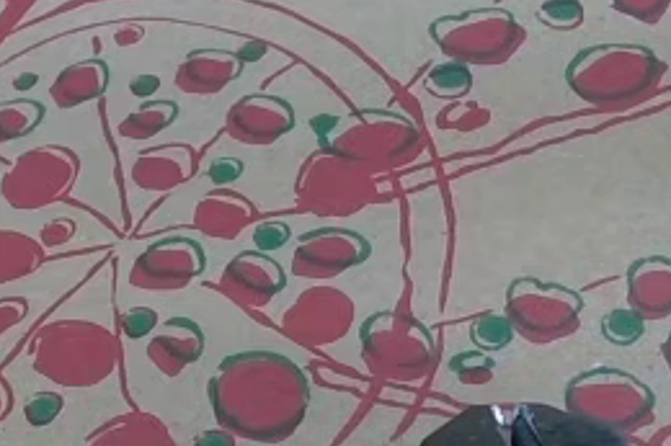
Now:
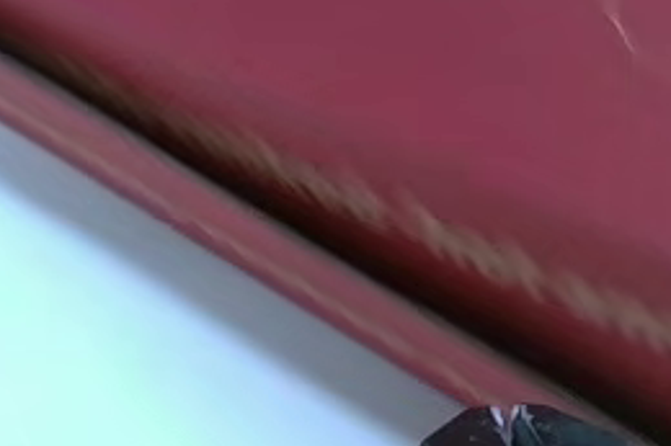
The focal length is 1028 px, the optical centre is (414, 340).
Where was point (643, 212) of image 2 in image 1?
out of view
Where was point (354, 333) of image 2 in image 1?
out of view
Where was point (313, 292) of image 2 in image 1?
out of view
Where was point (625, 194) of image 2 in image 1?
out of view
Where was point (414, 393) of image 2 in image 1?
out of view
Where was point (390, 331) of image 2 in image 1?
out of view
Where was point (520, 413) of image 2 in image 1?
on the gripper
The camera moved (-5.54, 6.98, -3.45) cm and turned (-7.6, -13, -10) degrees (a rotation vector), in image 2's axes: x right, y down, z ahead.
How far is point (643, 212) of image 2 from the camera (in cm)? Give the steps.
In image 1: out of view, so can't triangulate
Estimated depth ≈ 11.3 cm
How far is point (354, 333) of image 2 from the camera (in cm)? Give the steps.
In image 1: out of view, so can't triangulate
Estimated depth ≈ 16.8 cm
